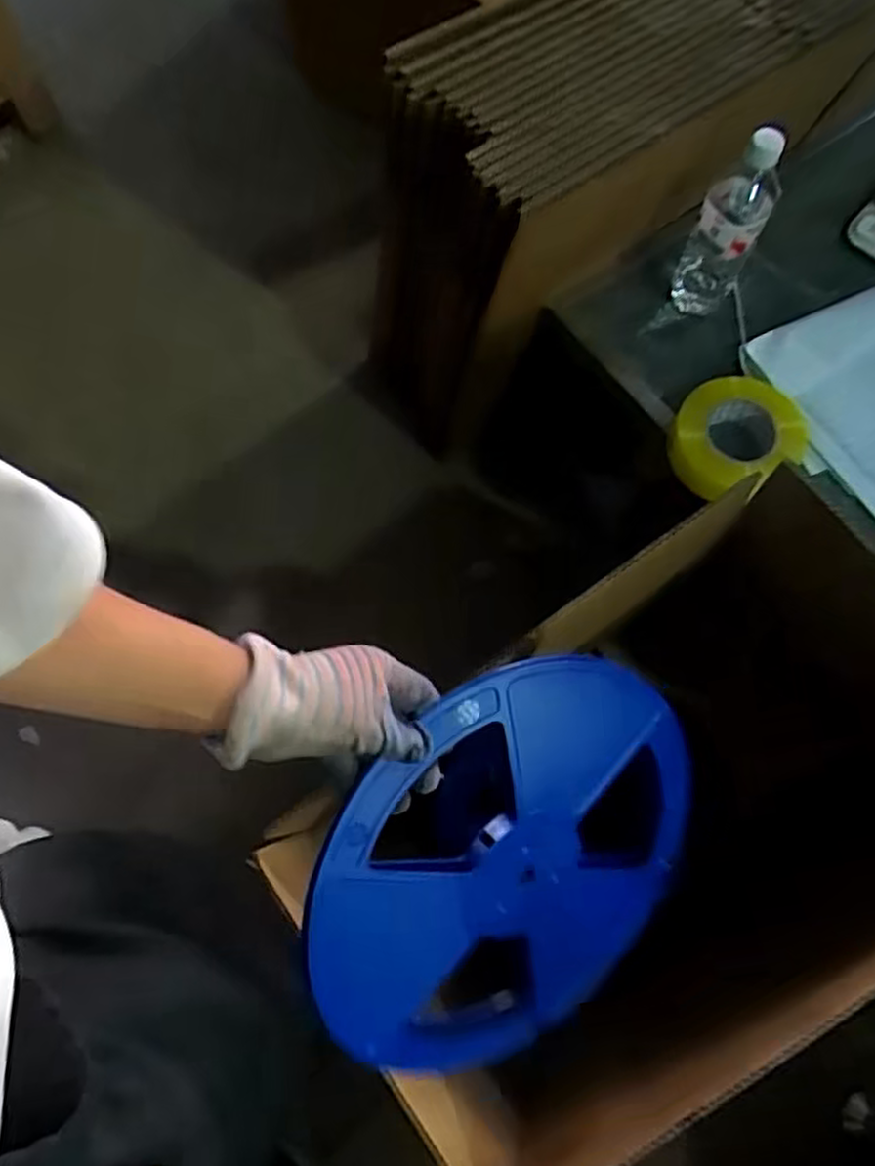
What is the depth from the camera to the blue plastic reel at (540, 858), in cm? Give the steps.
Edge pixels: (665, 700), (331, 1036)
Actual span across the line of sight ≈ 34.6 cm
Span in pixels = √((665 − 331)² + (1036 − 700)²) = 474 px
Focal length ≈ 750 px
Depth = focal length × actual span ÷ span in pixels = 750 × 34.6 ÷ 474 = 54.7 cm
